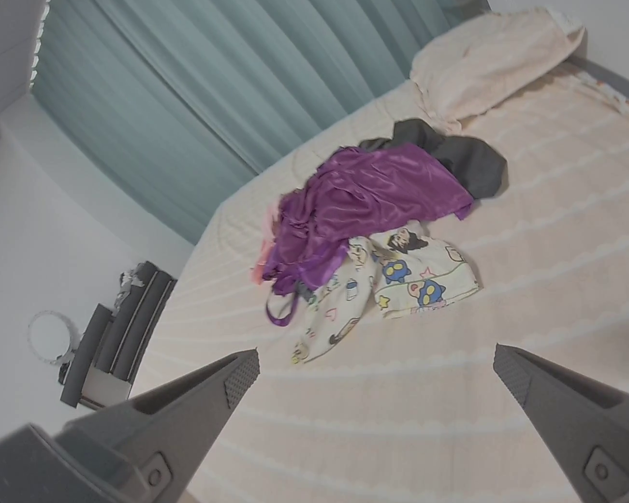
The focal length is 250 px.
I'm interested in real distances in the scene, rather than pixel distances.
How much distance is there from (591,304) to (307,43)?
1.578 meters

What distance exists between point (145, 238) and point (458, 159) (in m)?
3.075

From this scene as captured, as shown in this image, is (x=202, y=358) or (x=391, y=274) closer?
(x=391, y=274)

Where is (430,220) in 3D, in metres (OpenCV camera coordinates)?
(0.189, -0.050, 0.378)

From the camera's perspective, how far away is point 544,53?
284 millimetres

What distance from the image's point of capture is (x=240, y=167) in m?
1.940

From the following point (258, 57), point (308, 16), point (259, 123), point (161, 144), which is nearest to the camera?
point (308, 16)

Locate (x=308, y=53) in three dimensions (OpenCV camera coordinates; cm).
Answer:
(-8.2, -109.3, 116.7)

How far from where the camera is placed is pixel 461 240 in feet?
1.079

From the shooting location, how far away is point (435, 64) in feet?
1.906

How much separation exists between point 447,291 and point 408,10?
1.460 metres

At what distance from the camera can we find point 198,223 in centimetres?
267.7

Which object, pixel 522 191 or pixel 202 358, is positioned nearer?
pixel 522 191

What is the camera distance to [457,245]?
1.082 ft

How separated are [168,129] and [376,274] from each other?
7.001 ft

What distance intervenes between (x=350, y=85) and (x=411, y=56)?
39.1 centimetres

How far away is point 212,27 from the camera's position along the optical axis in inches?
43.86

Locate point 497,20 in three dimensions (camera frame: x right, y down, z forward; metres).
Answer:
(0.555, -0.759, 0.462)

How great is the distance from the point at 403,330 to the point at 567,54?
0.659 m

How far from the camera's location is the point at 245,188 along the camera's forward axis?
1.579 metres

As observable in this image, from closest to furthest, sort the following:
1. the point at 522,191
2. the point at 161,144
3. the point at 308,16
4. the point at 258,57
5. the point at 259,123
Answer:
the point at 522,191 < the point at 308,16 < the point at 258,57 < the point at 259,123 < the point at 161,144

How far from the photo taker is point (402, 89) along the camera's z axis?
2.801 feet

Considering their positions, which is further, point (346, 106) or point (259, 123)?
point (259, 123)
